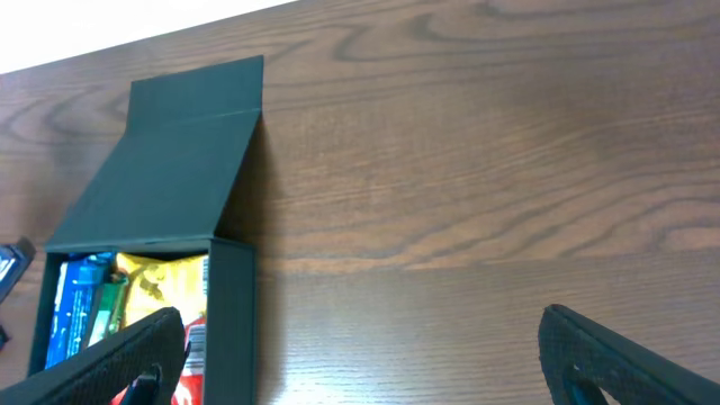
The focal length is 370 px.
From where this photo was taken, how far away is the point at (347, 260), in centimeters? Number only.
37.5
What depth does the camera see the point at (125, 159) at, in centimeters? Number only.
43.9
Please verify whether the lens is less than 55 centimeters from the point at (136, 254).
yes
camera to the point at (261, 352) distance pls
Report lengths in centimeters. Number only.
37.4
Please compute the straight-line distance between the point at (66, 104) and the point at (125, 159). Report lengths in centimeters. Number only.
19.2
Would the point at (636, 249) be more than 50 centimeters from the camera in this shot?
no
